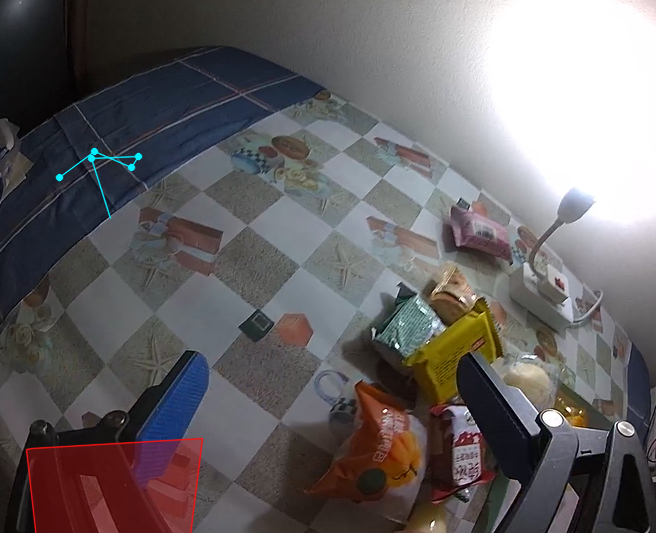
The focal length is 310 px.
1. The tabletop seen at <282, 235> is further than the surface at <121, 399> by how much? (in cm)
~12.0 cm.
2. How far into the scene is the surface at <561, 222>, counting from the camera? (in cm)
~27.2 cm.
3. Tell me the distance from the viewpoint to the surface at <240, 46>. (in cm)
~50.8 cm.
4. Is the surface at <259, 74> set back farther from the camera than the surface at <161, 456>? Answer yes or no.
Yes.
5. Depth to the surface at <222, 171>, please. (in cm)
~32.0 cm.
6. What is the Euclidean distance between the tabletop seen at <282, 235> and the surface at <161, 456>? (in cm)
~24.8 cm.
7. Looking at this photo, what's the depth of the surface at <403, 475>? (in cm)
~17.2 cm.
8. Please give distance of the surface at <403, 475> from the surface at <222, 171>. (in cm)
~33.9 cm.
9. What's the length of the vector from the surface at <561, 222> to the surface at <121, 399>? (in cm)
~45.8 cm.
